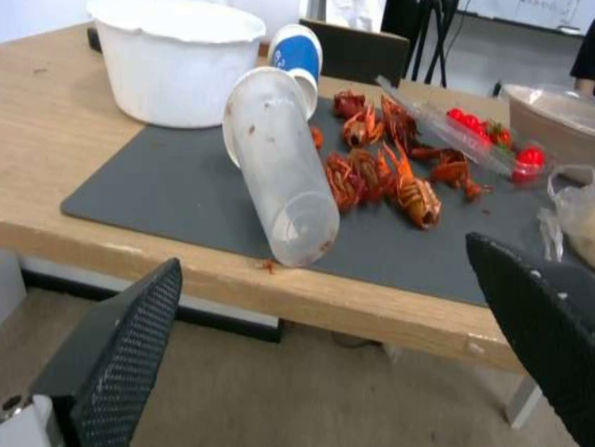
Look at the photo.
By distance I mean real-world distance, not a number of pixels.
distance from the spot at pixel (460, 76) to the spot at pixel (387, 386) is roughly 91.1 inches
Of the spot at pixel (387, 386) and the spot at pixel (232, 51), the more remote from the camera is the spot at pixel (387, 386).
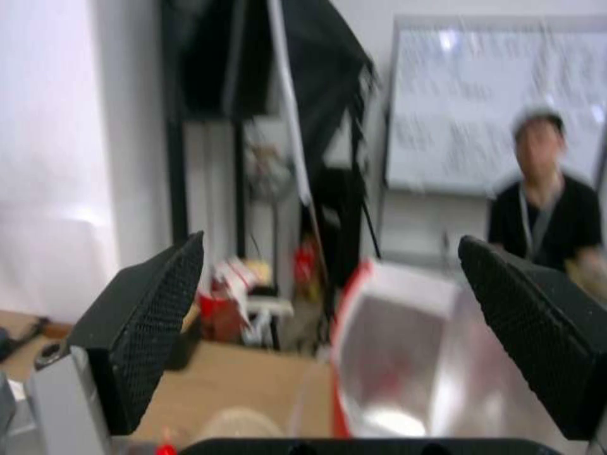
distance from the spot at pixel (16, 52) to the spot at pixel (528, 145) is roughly 74.8 inches
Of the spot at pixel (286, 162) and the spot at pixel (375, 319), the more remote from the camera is the spot at pixel (286, 162).
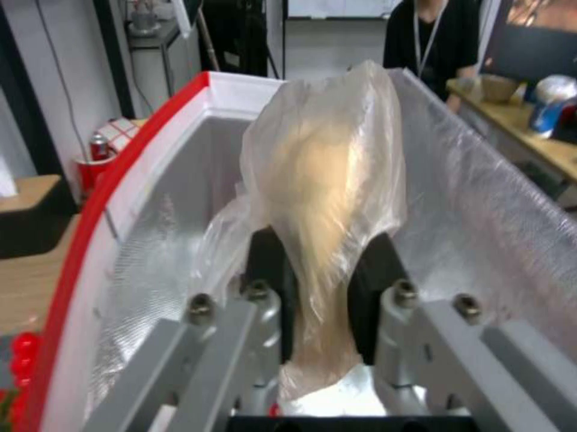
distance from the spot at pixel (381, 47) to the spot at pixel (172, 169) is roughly 109.3 inches
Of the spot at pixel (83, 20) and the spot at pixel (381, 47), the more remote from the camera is the spot at pixel (381, 47).
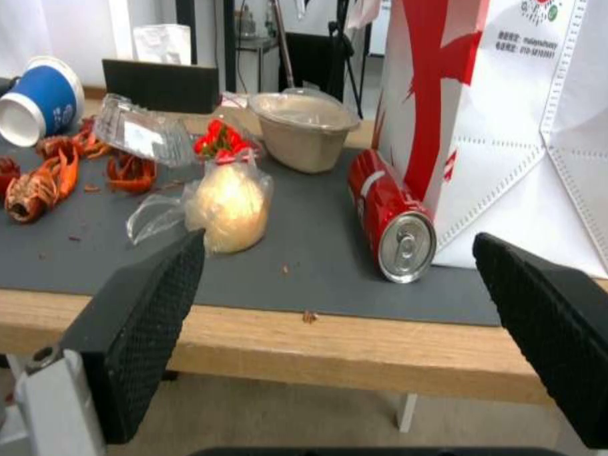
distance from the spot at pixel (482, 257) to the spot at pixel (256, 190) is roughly 9.4 inches
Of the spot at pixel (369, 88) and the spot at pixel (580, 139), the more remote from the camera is the spot at pixel (369, 88).
